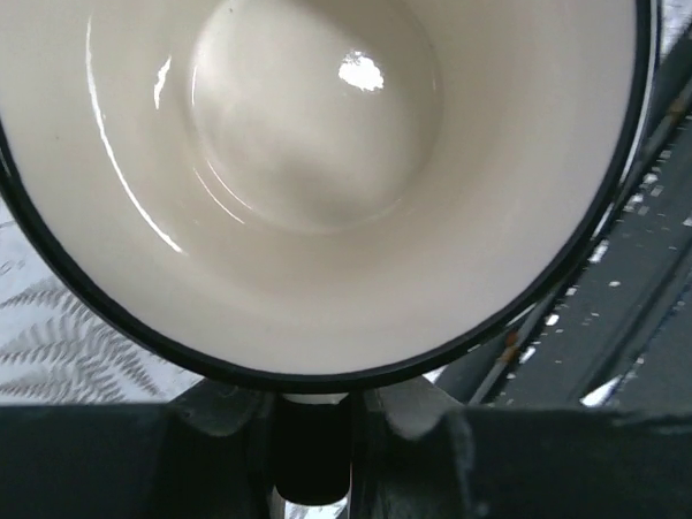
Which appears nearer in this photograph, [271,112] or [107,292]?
[107,292]

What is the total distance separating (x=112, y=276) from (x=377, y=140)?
0.211ft

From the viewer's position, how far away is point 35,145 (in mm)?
84

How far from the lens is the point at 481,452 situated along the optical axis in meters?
0.032

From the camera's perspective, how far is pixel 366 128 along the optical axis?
0.115 meters

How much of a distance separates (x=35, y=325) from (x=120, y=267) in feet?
0.736

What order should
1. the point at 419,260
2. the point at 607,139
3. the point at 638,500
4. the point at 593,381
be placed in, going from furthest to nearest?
the point at 593,381 > the point at 419,260 > the point at 607,139 > the point at 638,500

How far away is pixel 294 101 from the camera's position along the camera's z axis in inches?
4.56

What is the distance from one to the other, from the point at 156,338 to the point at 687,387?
339mm

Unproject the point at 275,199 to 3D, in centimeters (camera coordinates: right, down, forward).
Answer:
(-1.7, -1.4, 11.6)

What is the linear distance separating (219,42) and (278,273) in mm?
56

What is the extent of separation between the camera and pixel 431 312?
88 millimetres

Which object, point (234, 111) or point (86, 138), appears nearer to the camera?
point (86, 138)

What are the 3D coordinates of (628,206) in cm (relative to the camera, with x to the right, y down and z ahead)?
(16.5, -3.1, 29.3)

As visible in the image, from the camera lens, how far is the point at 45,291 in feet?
0.869

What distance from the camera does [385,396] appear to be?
81 millimetres

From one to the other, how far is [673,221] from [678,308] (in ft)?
0.175

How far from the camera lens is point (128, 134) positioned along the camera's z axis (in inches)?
3.93

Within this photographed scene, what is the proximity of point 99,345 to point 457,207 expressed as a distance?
0.243 meters

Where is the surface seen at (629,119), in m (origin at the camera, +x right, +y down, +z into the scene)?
(0.041, -0.021, 0.073)

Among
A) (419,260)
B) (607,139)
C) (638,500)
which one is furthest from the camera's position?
(419,260)

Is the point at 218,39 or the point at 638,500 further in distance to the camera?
the point at 218,39

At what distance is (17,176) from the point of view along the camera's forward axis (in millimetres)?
80
